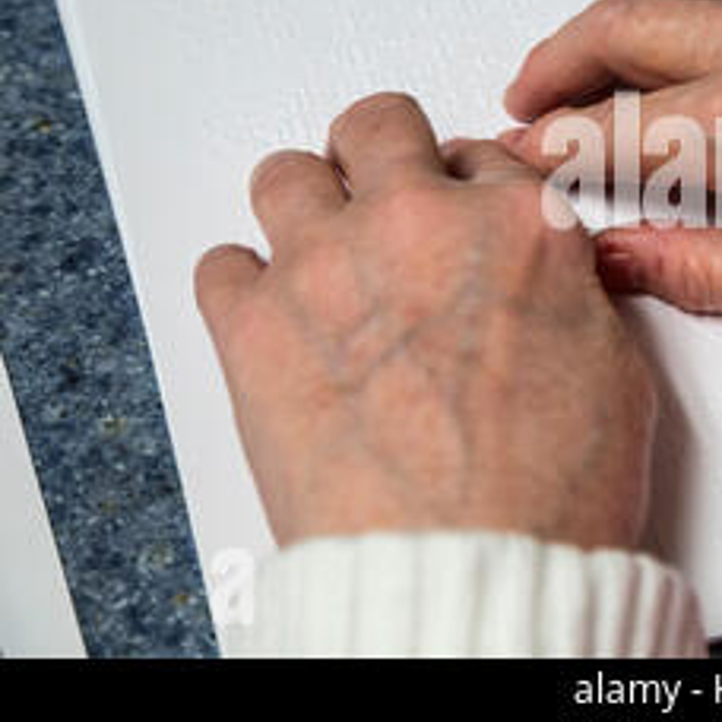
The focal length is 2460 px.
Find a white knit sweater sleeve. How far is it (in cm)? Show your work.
Location: (463, 603)
Edge pixels: (254, 596), (691, 603)
Apparent span = √((691 − 254)² + (603 − 596)²) = 437 px
Real span ≈ 9.5 cm
Depth = focal length × real span ÷ apparent span = 2460 × 9.5 ÷ 437 = 53.5 cm
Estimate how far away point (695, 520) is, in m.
0.602
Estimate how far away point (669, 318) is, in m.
0.634
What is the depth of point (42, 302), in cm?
63.0
